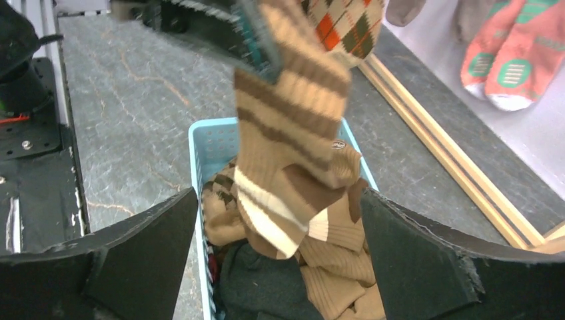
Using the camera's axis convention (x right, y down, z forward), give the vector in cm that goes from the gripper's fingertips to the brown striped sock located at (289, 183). 0.7, -0.3, 2.4
